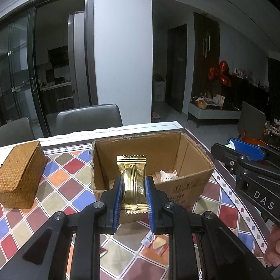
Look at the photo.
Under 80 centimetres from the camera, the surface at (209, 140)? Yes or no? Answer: no
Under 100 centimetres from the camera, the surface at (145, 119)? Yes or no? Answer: no
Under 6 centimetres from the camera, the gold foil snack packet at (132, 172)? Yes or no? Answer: no
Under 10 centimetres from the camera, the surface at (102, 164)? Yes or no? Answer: no
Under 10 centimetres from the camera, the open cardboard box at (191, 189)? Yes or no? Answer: no
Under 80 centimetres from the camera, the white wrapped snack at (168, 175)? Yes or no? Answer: yes
